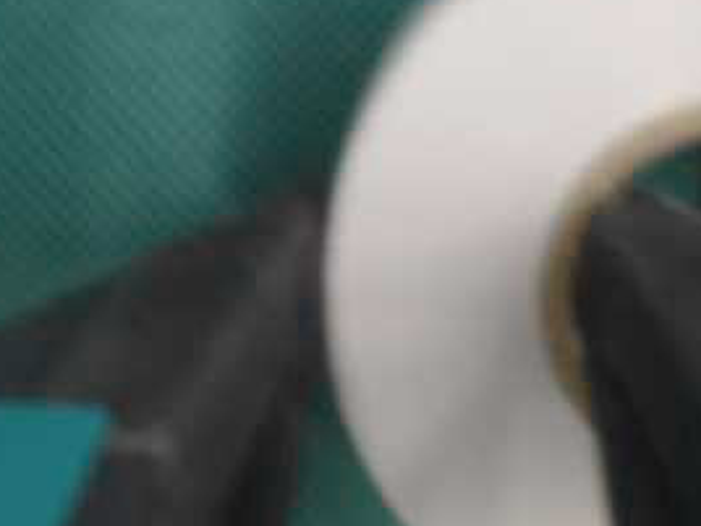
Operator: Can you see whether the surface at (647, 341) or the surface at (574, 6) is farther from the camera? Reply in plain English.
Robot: It would be the surface at (574, 6).
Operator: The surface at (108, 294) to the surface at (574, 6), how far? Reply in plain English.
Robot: About 43mm apart.
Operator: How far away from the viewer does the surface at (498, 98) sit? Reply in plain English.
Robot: Around 131mm.
